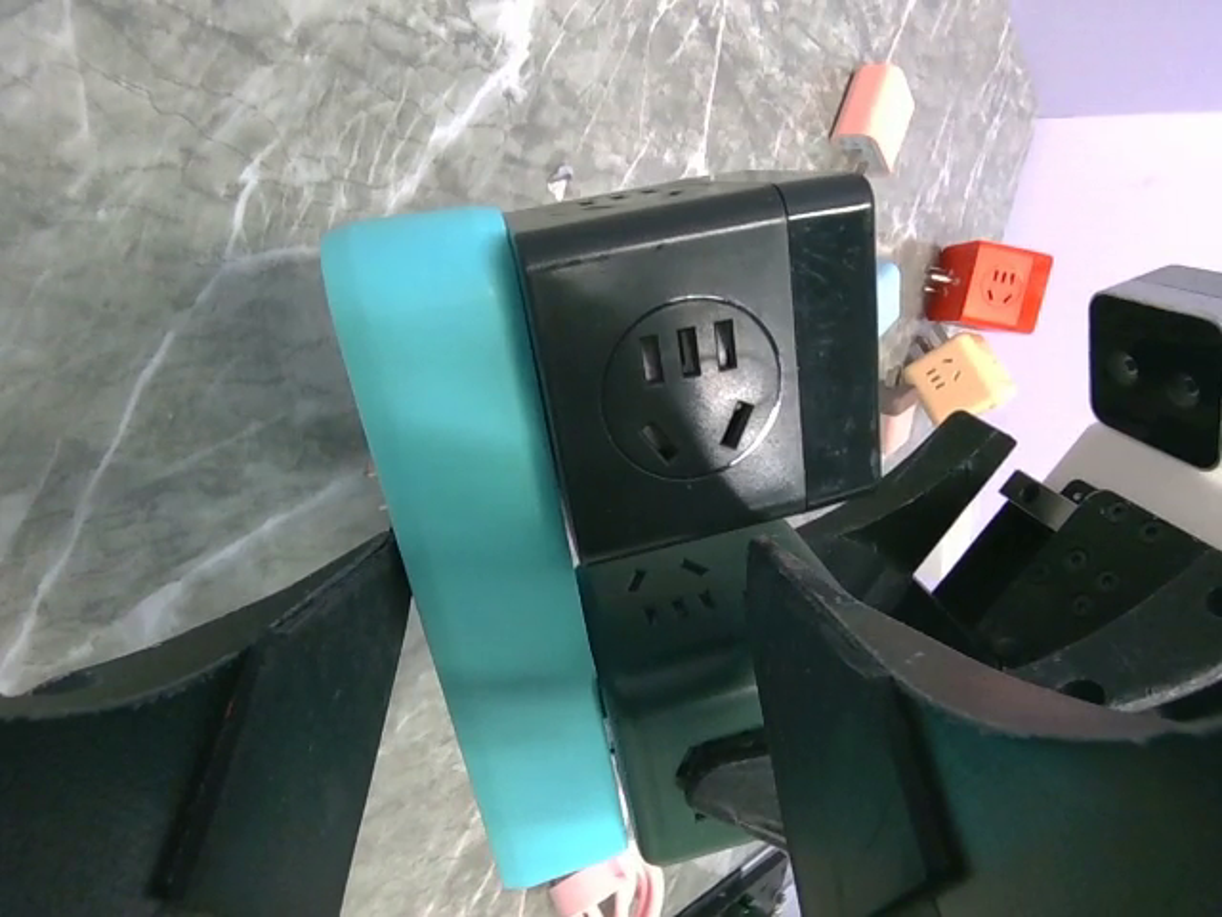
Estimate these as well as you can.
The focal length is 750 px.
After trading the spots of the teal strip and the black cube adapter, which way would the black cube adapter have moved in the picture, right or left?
Left
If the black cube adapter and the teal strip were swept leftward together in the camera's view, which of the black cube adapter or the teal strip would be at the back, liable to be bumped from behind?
The black cube adapter
